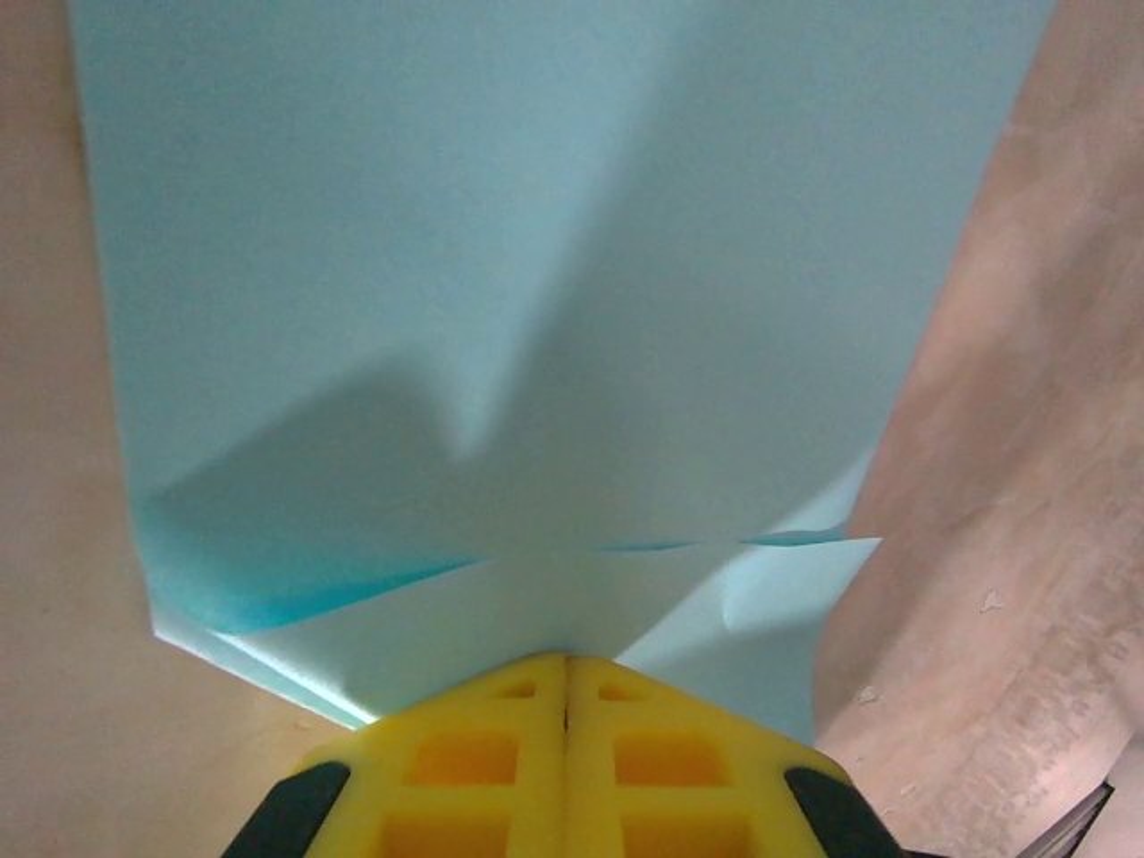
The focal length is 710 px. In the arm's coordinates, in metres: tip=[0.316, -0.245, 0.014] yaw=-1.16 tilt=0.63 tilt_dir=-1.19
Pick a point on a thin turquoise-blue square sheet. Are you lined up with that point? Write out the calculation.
Thin turquoise-blue square sheet: pixel (542, 295)
Spot straight below the gripper: (561, 685)
Error right in the picture ≈ -0.003 m
Error up in the picture ≈ 0.054 m
Picture right, in the arm's axes = (cos(yaw), sin(yaw)) = (cos(-1.16), sin(-1.16)) = (0.399, -0.917)
Picture up, in the arm's axes = (-sin(yaw), cos(yaw)) = (0.917, 0.399)
Move = error right × picture right + error up × picture up = -0.003 × (0.399, -0.917) + 0.054 × (0.917, 0.399) = (0.048, 0.024) m
Goal = tip + move = (0.316, -0.245) + (0.048, 0.024) = (0.364, -0.221) m
Distance to move = √(0.048² + 0.024²) = 0.054 m
Lined up (within 0.02 m)? 0.054 ≥ 0.02, so no
